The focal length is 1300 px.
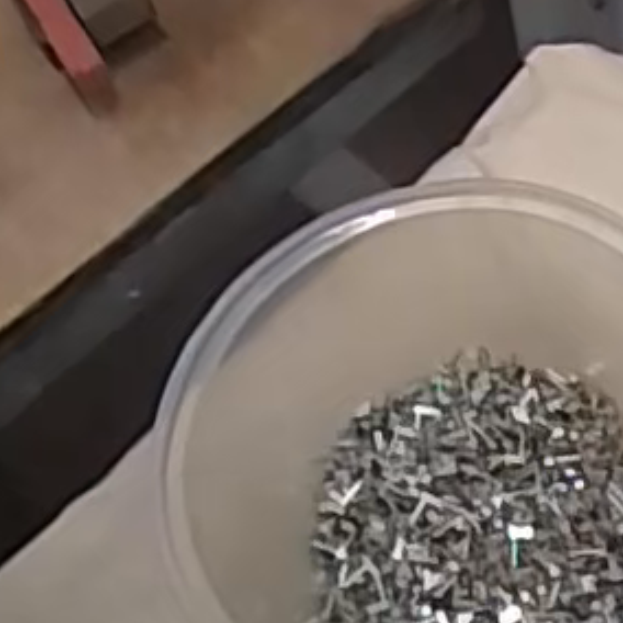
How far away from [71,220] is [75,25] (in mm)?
66

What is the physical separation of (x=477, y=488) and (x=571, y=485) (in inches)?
1.05

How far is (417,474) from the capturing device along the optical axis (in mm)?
377

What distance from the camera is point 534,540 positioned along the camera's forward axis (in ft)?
1.180

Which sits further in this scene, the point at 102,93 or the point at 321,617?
the point at 102,93

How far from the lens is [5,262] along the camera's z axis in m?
0.437

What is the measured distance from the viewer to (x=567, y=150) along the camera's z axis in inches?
17.27

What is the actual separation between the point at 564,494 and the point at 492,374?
0.045 meters

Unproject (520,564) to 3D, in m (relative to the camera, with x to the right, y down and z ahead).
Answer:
(0.057, 0.069, 0.359)

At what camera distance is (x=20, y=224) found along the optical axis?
1.442ft

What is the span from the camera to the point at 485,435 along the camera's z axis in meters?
0.380

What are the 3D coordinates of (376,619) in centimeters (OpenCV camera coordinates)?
(1.9, 8.5, 37.2)

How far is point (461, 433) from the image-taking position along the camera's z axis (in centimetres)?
38.2

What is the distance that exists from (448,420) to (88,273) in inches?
5.00

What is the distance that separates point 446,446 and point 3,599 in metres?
0.146

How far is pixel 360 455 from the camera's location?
39.0 centimetres

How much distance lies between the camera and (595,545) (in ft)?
1.174

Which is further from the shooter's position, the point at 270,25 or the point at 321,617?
the point at 270,25

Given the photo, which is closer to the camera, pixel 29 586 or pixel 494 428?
pixel 494 428

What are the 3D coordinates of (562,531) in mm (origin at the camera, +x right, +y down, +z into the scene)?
(69, 61, 360)

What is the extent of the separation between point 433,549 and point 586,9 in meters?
0.252
